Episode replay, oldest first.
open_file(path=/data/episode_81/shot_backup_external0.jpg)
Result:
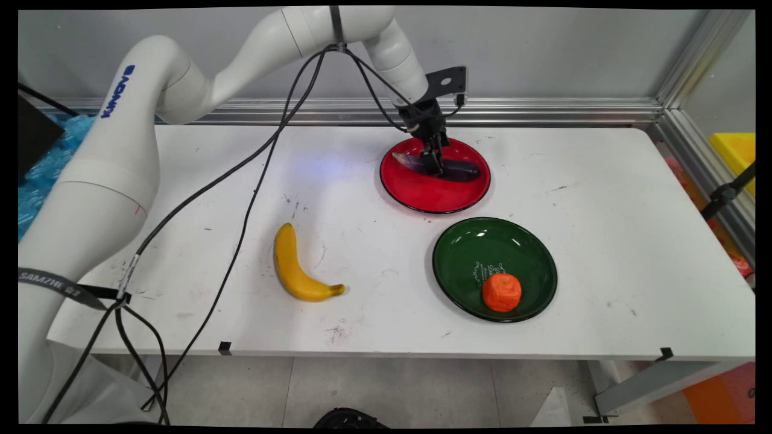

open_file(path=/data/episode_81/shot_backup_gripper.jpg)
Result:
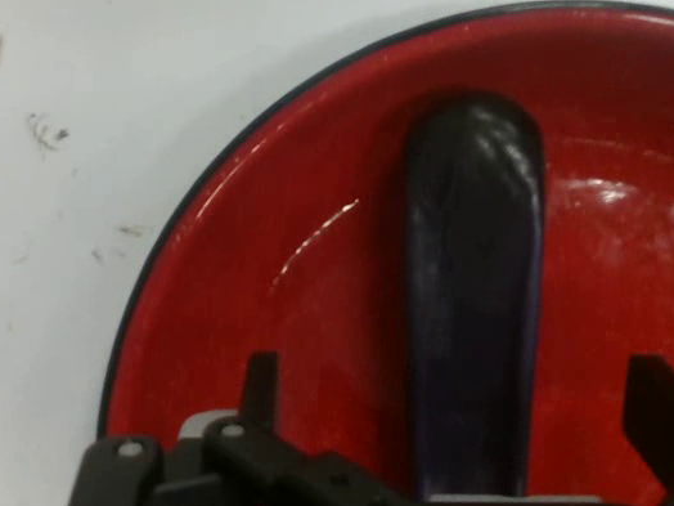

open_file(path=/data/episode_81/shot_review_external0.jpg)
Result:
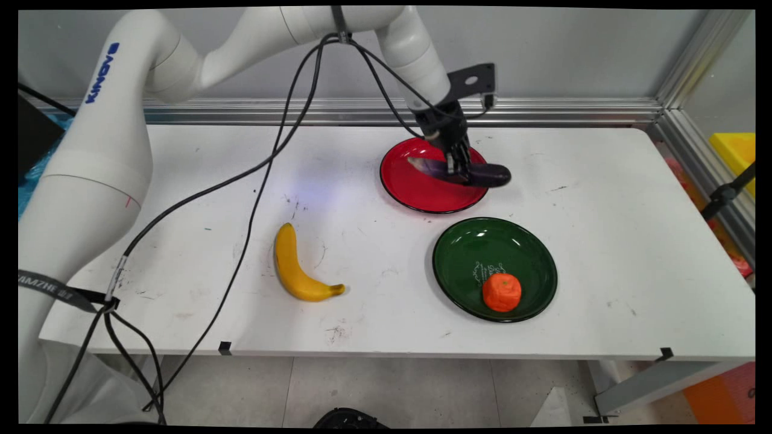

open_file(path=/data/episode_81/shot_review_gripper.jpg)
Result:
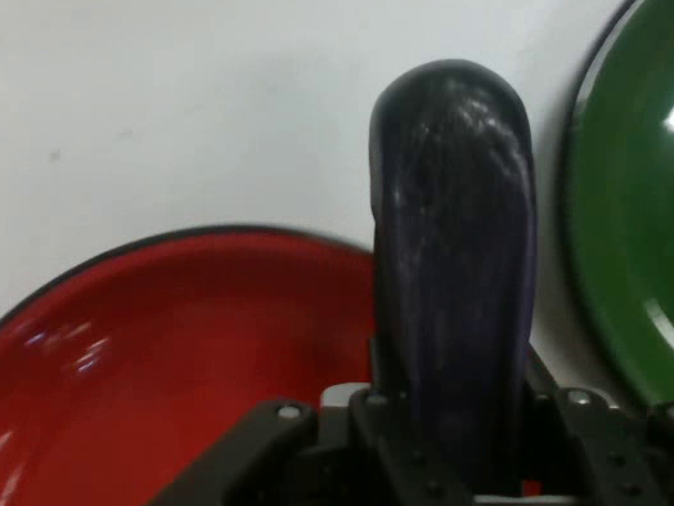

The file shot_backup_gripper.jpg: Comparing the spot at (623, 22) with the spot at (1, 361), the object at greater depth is the spot at (1, 361).
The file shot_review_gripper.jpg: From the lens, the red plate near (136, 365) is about 29.1 centimeters away.
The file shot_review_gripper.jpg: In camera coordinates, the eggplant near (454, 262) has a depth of 15.2 centimeters.
